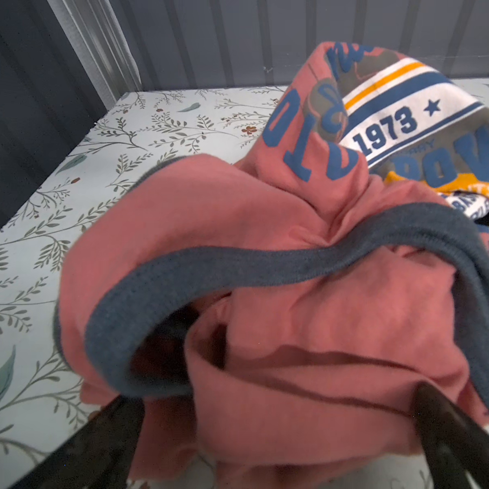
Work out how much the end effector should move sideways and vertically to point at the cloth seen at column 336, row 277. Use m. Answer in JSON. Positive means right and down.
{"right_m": 0.026, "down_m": -0.024}
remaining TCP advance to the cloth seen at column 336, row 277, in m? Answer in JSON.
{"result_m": 0.036}
